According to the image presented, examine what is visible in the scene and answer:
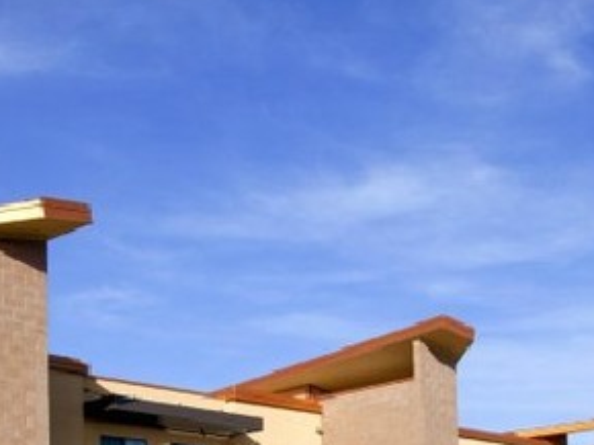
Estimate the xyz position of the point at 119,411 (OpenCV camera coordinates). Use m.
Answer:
(-4.05, 4.31, 30.90)

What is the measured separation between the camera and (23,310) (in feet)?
87.5

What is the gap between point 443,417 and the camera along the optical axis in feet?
120

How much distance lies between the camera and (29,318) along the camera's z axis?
87.8ft

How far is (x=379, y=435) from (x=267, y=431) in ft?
10.2

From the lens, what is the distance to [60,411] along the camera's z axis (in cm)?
3011

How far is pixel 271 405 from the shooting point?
36309 millimetres

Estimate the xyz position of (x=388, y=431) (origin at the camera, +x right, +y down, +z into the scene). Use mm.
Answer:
(2468, 5656, 36459)

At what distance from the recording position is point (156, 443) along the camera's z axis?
3286 cm

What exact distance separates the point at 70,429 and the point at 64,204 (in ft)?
21.4

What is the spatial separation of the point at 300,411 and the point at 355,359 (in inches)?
83.0

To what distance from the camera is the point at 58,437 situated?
2988 centimetres

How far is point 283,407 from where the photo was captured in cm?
3677

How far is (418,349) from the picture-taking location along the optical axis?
3615 centimetres

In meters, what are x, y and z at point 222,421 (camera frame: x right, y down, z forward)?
(-1.85, 4.91, 33.35)

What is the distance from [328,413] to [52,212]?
14445mm
